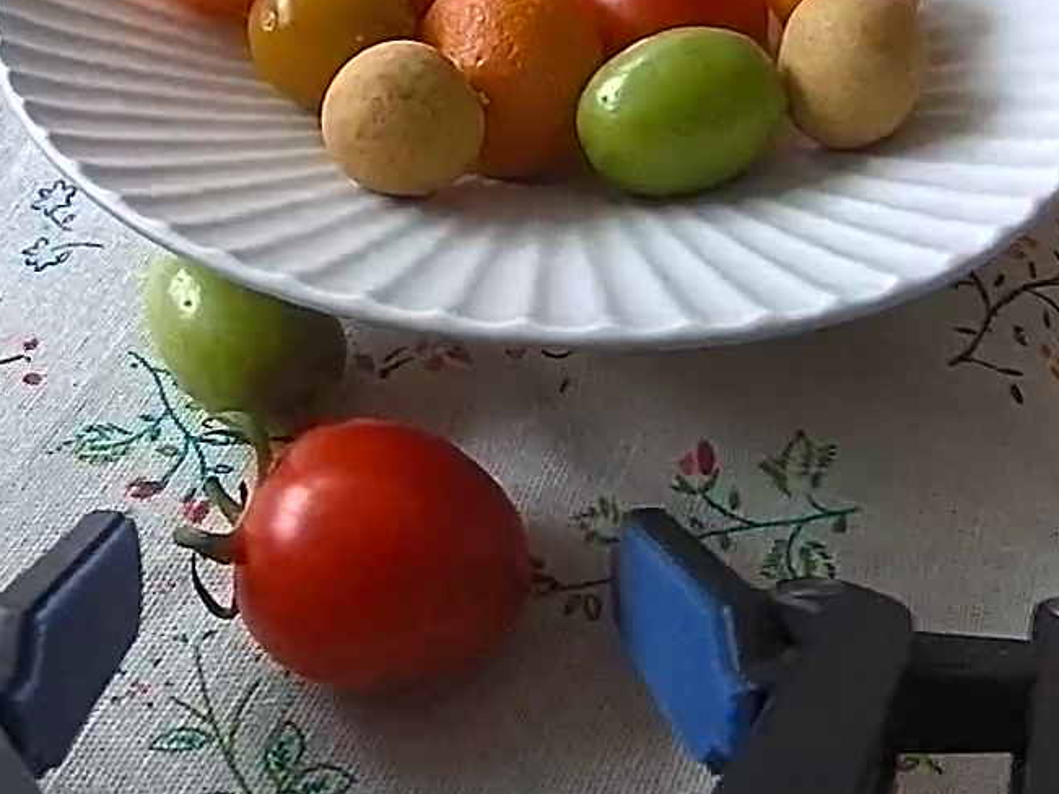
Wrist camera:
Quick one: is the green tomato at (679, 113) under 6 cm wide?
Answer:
Yep
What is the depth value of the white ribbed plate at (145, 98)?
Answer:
20.3 cm
